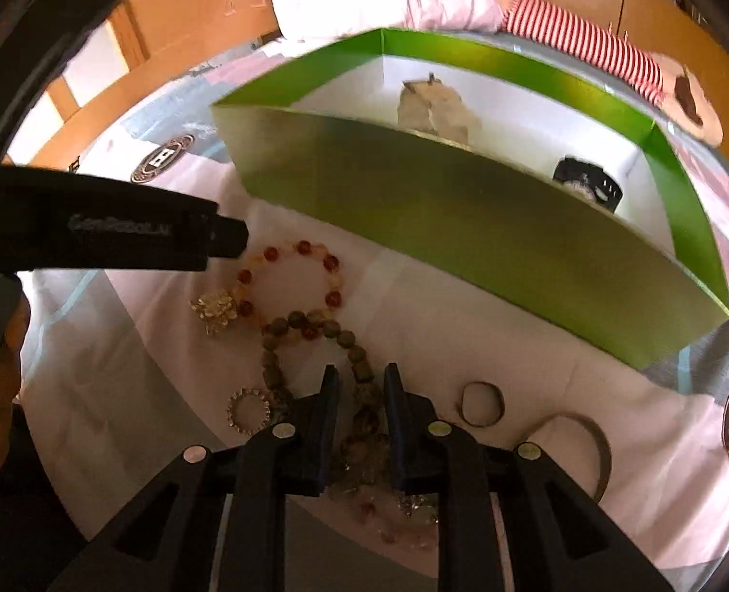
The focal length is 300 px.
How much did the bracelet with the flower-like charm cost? The photo can't show what the bracelet cost, so I can't tell.
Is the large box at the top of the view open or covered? Open at the top
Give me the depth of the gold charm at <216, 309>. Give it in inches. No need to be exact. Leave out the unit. 5
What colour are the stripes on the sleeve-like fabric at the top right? Red and white
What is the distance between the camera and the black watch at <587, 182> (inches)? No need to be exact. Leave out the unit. 5
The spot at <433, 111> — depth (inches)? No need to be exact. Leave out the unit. 5
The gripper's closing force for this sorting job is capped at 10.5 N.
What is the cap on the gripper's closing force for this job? The closing force is capped at 10.5 N.
